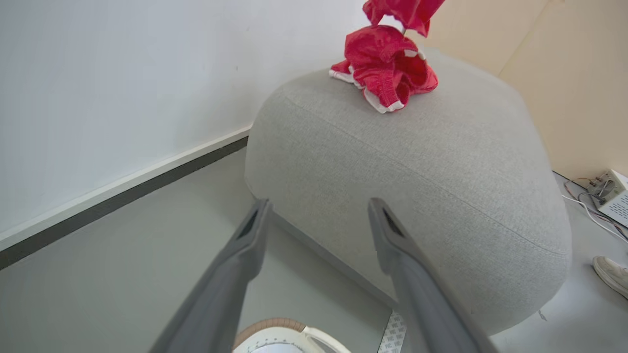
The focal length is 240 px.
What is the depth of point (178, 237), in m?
0.52
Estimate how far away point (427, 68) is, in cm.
37.1
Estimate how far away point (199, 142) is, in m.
0.63
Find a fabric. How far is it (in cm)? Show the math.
Pixel: (450, 160)
Endpoints: (300, 78), (563, 282)
Span in the image = √((563 - 300)² + (282 - 78)²) = 333 px
Actual span ≈ 50.7 cm
Distance = focal length · actual span / span in the image = 240 · 50.7 / 333 = 36.5 cm
